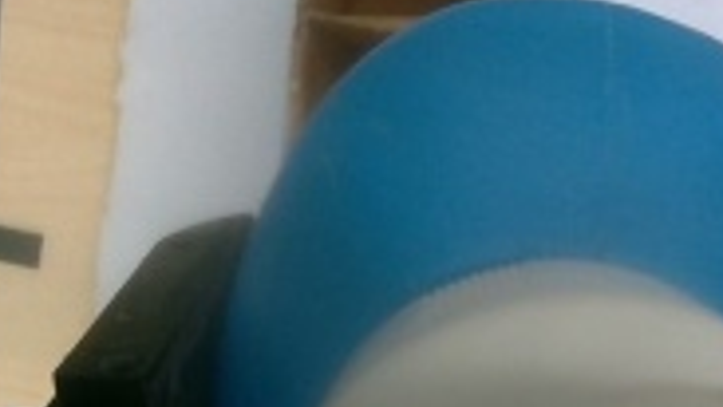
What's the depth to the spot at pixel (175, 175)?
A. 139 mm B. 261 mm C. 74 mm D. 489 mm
D.
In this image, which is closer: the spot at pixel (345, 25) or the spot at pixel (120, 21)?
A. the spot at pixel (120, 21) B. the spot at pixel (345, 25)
B.
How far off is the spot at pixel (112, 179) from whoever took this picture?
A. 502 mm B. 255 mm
A.
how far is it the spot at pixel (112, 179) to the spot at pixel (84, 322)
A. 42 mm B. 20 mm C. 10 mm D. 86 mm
D.
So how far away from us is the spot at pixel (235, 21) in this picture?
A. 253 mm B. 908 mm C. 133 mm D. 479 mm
D.
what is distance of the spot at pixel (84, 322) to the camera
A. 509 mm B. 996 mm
A.
